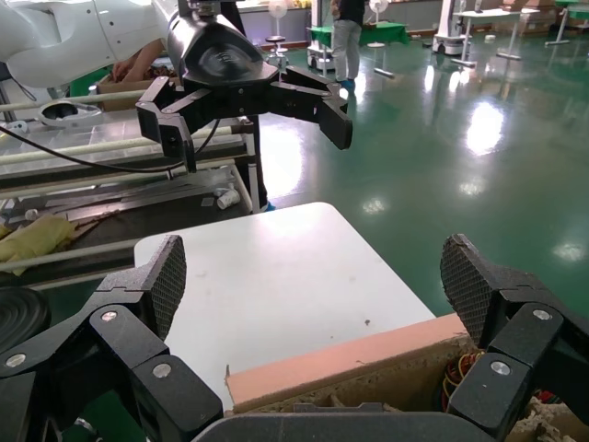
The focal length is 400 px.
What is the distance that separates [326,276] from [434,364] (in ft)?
1.628

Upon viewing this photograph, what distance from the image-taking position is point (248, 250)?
101.3cm

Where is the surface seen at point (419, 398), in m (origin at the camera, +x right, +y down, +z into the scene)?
(0.139, 0.198, 0.448)

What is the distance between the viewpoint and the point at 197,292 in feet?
2.909

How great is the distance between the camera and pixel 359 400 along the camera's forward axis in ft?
1.363

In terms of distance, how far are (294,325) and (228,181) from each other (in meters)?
1.236

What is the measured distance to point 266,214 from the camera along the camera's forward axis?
3.771ft

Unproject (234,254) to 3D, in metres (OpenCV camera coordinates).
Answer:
(-0.151, 0.084, 0.999)

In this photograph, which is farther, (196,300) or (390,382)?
(196,300)

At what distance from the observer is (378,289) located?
89.0 centimetres

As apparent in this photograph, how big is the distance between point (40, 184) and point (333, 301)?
3.380 ft

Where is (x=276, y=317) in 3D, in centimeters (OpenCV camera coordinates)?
(-3.8, 19.9, 82.7)

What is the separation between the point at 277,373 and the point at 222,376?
31.2cm

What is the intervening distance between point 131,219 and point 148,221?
8.9 cm

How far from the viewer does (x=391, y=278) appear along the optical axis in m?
0.920

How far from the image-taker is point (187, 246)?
1031 millimetres

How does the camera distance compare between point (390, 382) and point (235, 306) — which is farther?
point (235, 306)

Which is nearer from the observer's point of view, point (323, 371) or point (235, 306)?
point (323, 371)

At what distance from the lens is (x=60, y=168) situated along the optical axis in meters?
1.273

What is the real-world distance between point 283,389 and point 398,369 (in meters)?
0.127

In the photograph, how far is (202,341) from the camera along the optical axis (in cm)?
77.5
